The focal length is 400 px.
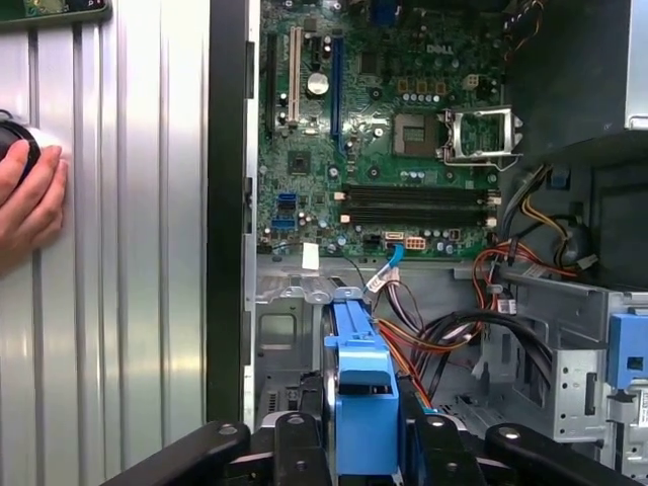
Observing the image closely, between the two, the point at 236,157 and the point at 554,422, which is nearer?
the point at 236,157

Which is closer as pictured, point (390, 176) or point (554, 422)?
point (554, 422)

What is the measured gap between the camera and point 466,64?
389 millimetres

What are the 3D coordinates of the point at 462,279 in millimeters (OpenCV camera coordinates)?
(142, 33, 410)

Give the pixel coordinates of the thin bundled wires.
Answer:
(430, 339)

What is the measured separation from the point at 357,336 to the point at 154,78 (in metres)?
0.346

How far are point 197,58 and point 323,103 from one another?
13.2 centimetres

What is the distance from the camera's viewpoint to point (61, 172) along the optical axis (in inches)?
14.57

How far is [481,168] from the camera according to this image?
1.295ft

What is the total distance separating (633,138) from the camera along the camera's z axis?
27.9cm

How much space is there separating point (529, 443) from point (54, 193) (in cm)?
40.8

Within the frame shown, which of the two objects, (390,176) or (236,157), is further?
(390,176)

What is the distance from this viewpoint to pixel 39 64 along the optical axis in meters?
0.378

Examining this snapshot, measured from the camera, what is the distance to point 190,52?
387mm

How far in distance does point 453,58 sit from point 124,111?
1.064 feet

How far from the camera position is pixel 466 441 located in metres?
0.111

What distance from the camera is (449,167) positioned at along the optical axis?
393mm

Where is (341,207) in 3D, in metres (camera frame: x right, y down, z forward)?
(0.017, -0.039, 0.382)
